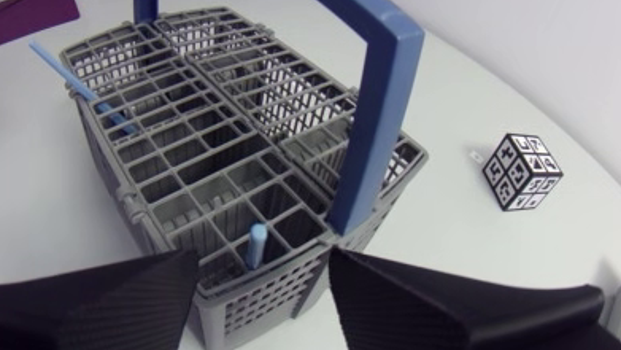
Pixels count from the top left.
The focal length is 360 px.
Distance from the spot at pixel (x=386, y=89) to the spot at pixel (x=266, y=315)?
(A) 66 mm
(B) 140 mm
B
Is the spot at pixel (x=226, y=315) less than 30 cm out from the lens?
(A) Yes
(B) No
A
